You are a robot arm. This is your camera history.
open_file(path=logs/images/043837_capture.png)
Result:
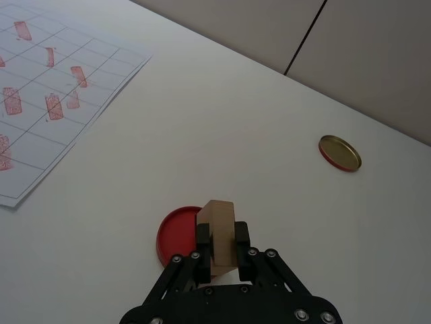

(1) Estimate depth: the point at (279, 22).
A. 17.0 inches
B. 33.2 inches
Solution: A.
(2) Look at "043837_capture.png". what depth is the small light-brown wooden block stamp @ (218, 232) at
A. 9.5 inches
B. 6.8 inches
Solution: B.
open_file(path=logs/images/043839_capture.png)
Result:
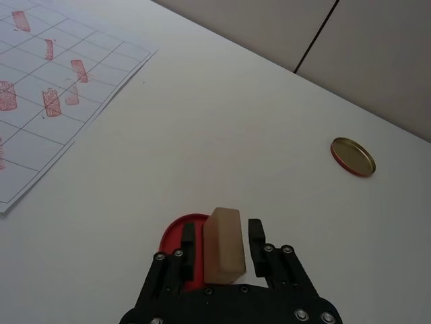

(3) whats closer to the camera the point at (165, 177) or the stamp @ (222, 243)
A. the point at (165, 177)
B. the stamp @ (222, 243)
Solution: B.
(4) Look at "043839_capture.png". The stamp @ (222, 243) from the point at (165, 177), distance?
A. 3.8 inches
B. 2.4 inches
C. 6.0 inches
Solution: A.
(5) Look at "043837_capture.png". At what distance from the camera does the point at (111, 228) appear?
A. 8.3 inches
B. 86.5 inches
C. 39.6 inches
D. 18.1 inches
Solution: A.
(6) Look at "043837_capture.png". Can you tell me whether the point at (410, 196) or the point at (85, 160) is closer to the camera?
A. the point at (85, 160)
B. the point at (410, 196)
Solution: A.
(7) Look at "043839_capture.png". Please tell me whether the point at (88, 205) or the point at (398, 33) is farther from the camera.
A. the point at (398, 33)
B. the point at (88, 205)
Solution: A.
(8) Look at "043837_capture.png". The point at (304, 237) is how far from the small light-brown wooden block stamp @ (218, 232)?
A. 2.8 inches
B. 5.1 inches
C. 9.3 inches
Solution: B.
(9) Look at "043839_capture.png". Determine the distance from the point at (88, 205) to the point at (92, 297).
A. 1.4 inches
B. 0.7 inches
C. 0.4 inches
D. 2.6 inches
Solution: D.
